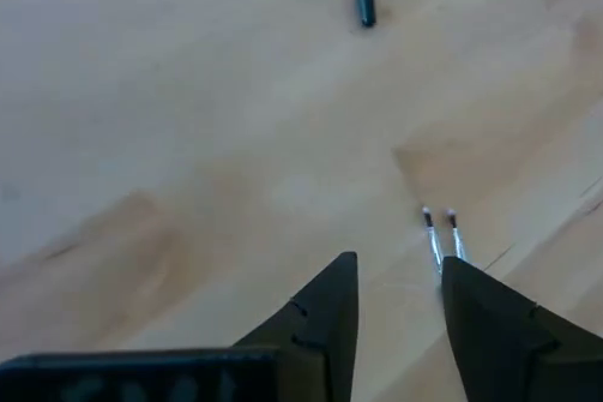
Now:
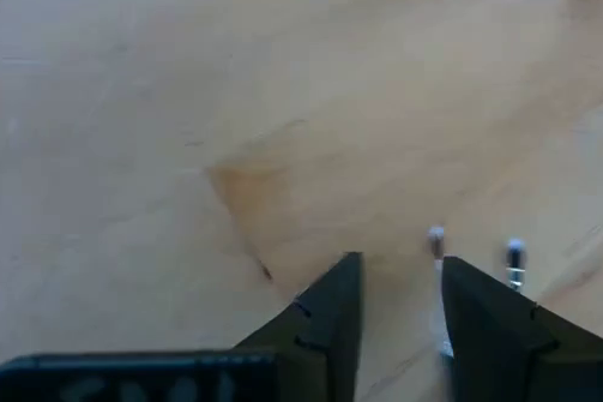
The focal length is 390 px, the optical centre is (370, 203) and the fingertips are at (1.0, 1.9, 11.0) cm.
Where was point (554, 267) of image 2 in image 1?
[574, 202]
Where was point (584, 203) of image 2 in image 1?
[590, 162]
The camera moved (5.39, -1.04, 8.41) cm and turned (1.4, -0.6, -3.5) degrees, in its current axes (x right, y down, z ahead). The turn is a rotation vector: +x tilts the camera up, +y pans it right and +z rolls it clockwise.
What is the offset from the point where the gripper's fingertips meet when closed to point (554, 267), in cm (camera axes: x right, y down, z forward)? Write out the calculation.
In image 1: (574, 202)
Lens distortion: small
With the camera's turn undone = (574, 202) rotated by (-1.4, 0.6, 3.5) degrees = (579, 224)
Parallax in y = 224 - 267 = -43 px
Pixels from centre = 224 - 203 = 21 px
Depth = (focal length × move down - pixels from centre × move ahead) / parallax = (390 × (-1.04) - 21 × 8.41) / (-43) = (-405.6 - 176.61) / (-43) = -582.21 / (-43) = 13.5 cm
Right of the camera = (x - centre x) × depth / focal length = (554 - 370) × 13.5 / 390 = 6.4 cm
Down from the camera = (y - centre y) × depth / focal length = (267 - 203) × 13.5 / 390 = 2.2 cm
Offset = (right, down, depth) - fingertips = (6.4, 2.2, 13.5) - (1.0, 1.9, 11.0) = (5.4, 0.3, 2.5) cm
Between the fingers? no
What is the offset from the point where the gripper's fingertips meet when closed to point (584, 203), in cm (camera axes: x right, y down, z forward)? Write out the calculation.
In image 1: (590, 162)
Lens distortion: small
With the camera's turn undone = (590, 162) rotated by (-1.4, 0.6, 3.5) degrees = (597, 185)
Parallax in y = 185 - 203 = -18 px
Pixels from centre = 185 - 203 = -18 px
Depth = (focal length × move down - pixels from centre × move ahead) / parallax = (390 × (-1.04) - (-18) × 8.41) / (-18) = (-405.6 - (-151.38)) / (-18) = -254.22 / (-18) = 14.1 cm
Right of the camera = (x - centre x) × depth / focal length = (584 - 370) × 14.1 / 390 = 7.7 cm
Down from the camera = (y - centre y) × depth / focal length = (203 - 203) × 14.1 / 390 = 0.0 cm
Offset = (right, down, depth) - fingertips = (7.7, 0.0, 14.1) - (1.0, 1.9, 11.0) = (6.7, -1.9, 3.1) cm
Between the fingers? no
